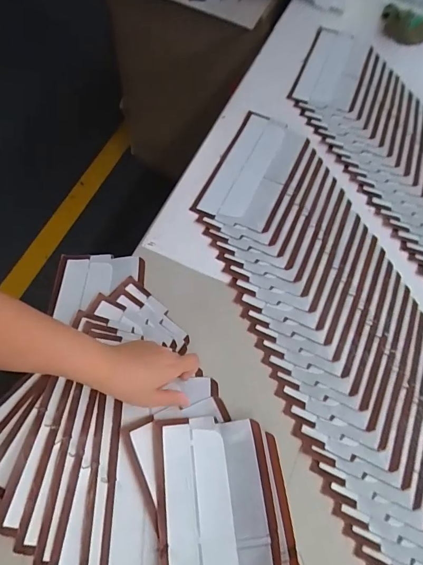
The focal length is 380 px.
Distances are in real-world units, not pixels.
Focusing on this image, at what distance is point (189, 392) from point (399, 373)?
10.74 inches

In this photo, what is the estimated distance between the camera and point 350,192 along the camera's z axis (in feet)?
2.082

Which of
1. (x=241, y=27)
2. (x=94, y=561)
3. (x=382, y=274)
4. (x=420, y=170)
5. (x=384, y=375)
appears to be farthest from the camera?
(x=241, y=27)

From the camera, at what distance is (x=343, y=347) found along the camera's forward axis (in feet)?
1.657

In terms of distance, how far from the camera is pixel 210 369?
508 millimetres

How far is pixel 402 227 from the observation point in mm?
606

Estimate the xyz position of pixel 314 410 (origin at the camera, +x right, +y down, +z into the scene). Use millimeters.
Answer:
(129, 160, 478)

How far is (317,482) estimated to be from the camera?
0.448m

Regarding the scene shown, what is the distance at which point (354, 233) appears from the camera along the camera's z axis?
595 millimetres

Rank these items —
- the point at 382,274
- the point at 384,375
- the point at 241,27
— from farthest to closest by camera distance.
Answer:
the point at 241,27 > the point at 382,274 > the point at 384,375

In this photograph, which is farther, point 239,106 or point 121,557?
point 239,106

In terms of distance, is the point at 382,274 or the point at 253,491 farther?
the point at 382,274

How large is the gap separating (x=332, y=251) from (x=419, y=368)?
19.7 centimetres

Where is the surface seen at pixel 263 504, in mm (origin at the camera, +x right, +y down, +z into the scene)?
(56, 237, 409)

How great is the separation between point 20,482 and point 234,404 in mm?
254

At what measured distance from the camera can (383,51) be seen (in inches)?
30.54

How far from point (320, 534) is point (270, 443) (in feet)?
0.362

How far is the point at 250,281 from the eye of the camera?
21.62 inches

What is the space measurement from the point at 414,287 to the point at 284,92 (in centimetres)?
42.2

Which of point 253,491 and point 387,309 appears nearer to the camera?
point 253,491

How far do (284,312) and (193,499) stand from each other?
0.254m

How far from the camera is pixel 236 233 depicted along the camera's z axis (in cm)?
58.1

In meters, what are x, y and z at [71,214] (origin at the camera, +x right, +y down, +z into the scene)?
(-0.631, -0.305, 1.722)
